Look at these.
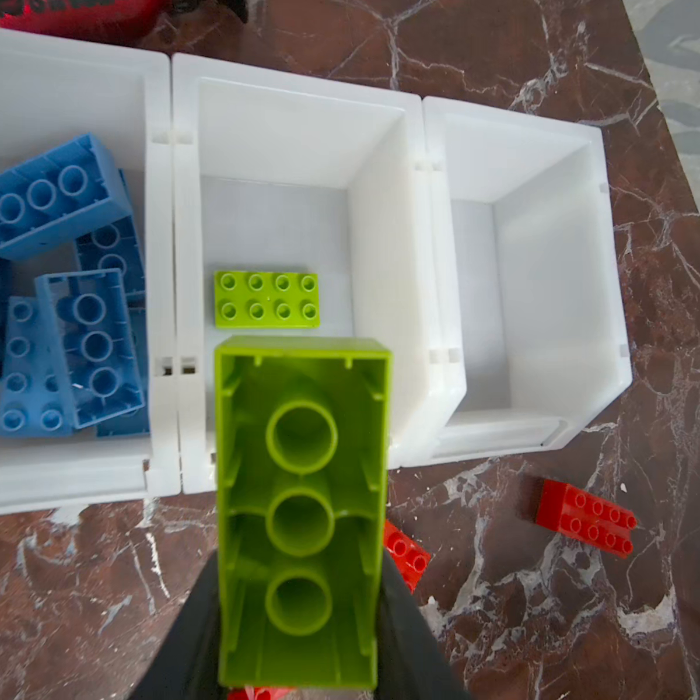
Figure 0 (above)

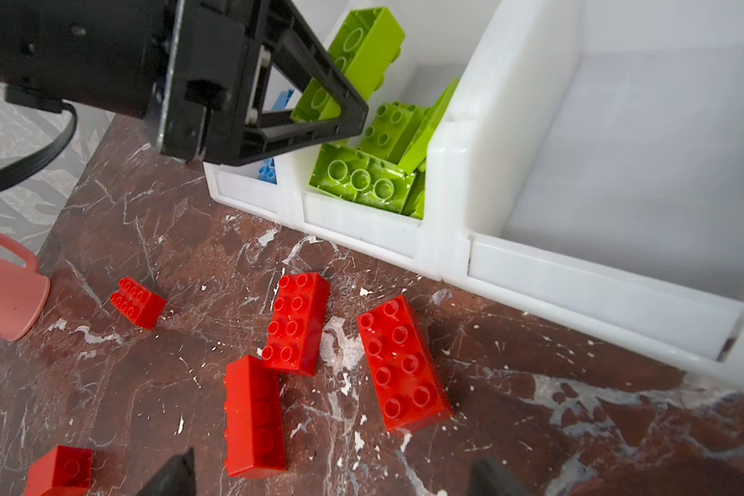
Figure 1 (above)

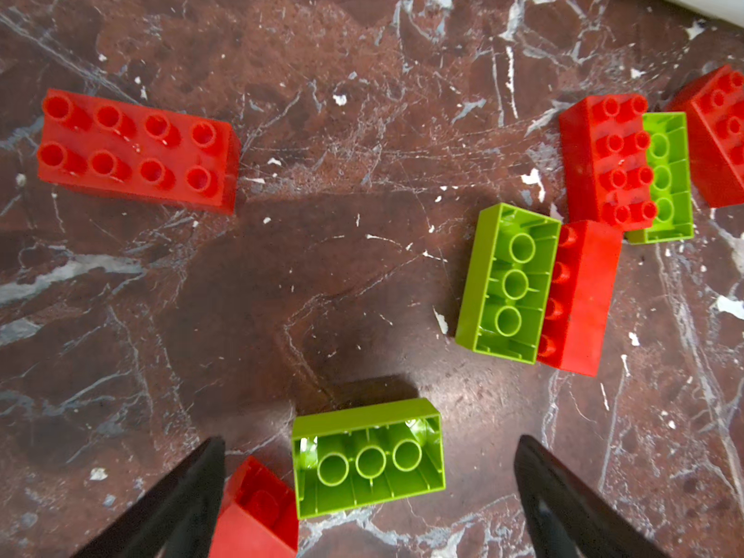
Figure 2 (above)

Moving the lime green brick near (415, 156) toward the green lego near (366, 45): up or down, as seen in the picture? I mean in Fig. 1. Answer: Up.
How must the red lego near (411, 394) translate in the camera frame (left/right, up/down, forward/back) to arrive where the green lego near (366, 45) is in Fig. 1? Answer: Left 0.8 inches; up 6.7 inches; forward 0.6 inches.
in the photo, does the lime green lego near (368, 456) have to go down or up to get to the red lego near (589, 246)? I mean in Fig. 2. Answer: Up.
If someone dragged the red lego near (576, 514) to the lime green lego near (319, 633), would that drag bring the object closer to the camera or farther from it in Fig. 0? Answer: Closer.
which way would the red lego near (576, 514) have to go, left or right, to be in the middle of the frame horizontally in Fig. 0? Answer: Left.
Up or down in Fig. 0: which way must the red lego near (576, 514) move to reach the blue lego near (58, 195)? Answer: Up.
